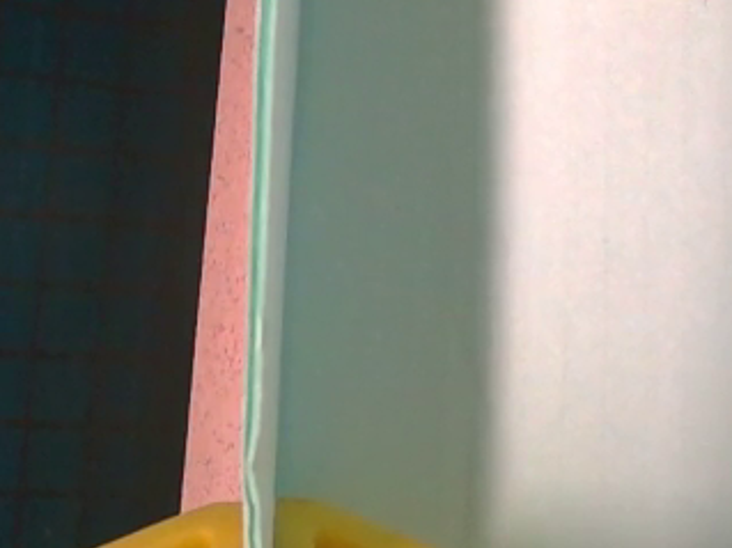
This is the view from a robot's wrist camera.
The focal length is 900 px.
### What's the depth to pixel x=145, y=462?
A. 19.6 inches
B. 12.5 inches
A

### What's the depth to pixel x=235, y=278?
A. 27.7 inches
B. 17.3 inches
B

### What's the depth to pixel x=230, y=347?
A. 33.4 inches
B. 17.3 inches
B

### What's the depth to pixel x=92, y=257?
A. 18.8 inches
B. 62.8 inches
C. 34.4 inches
A

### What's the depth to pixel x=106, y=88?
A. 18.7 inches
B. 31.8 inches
A

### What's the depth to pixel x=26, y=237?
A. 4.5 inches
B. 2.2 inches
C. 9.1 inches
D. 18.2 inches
D

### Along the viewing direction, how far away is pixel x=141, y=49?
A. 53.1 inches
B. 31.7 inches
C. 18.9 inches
C

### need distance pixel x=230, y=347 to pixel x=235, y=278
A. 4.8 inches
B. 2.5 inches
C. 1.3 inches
C

